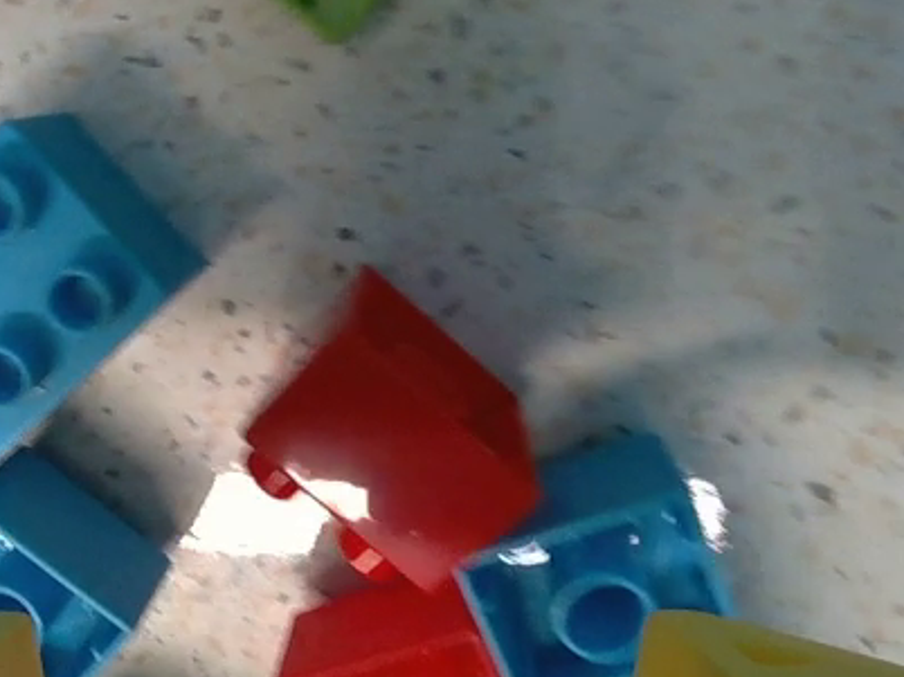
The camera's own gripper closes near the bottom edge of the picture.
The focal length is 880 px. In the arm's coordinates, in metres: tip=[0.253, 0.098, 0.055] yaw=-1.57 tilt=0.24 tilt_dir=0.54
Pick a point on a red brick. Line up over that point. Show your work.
Red brick: at (387, 432)
Spot straight below the gripper: (357, 549)
Gap right in the image ≈ 0.004 m
Gap up in the image ≈ 0.020 m
Image right, in the arm's axes = (cos(yaw), sin(yaw)) = (cos(-1.57), sin(-1.57)) = (0.001, -1.000)
Image up, in the arm's axes = (-sin(yaw), cos(yaw)) = (1.000, 0.001)
Move = gap right × image right + gap up × image up = 0.004 × (0.001, -1.000) + 0.020 × (1.000, 0.001) = (0.020, -0.004) m
Goal = tip + move = (0.253, 0.098) + (0.020, -0.004) = (0.273, 0.094) m
Length of the move = √(0.020² + (-0.004)²) = 0.02040 m
Lined up already (within 0.02 m)? 0.02040 ≥ 0.02, so no
